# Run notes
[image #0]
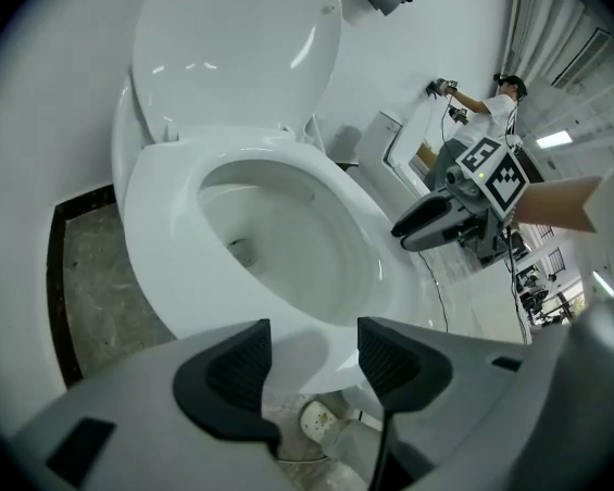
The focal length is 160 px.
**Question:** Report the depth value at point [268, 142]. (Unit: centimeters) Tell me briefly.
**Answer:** It's 28.2 centimetres away.

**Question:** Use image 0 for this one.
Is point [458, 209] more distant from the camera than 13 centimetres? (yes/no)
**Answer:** yes

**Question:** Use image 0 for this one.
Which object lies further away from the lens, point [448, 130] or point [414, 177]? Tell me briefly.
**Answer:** That would be point [448, 130].

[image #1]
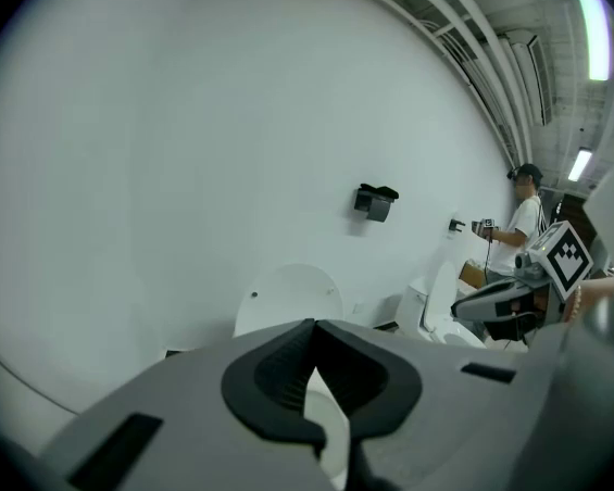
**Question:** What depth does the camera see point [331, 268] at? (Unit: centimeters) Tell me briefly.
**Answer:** I'd estimate 91.6 centimetres.

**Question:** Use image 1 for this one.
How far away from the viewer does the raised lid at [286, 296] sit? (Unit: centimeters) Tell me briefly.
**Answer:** Approximately 50.3 centimetres.

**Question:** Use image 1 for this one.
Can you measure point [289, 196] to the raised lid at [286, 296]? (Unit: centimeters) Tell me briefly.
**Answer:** My estimate is 43.9 centimetres.

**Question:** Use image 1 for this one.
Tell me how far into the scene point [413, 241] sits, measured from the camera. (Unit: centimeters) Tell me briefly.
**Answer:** It's 109.5 centimetres away.

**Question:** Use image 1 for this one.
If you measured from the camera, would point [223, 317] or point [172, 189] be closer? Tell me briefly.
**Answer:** Point [172, 189] is nearer the lens.

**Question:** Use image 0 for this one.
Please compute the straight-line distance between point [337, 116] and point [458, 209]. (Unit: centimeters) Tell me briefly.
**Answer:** 95.3 centimetres or so.

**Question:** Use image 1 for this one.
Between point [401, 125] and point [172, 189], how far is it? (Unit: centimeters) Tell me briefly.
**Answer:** About 125.4 centimetres.

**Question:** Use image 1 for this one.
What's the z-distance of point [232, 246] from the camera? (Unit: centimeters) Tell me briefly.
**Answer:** I'd estimate 70.5 centimetres.

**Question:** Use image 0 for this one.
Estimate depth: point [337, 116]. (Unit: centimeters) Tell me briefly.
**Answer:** 80.3 centimetres.

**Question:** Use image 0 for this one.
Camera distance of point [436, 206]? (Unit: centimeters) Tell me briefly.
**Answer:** Somewhere near 22.1 centimetres.

